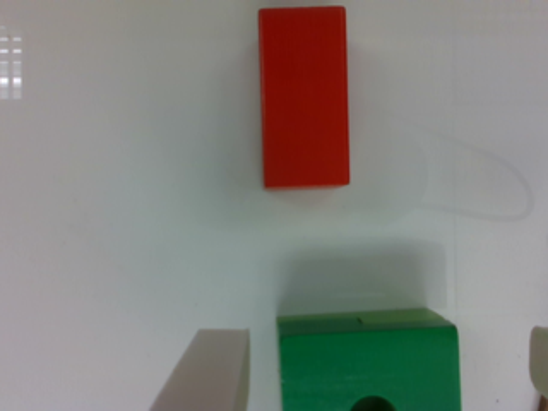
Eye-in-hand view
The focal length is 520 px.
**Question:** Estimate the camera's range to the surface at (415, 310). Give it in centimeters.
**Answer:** 20.0

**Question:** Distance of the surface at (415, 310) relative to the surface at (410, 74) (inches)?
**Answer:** 3.5

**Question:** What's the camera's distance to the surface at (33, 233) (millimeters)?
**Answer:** 199

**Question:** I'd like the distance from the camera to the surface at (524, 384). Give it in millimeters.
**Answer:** 205

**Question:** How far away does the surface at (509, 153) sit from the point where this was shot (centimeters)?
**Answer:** 20.4

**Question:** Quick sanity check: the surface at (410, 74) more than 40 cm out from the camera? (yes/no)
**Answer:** no

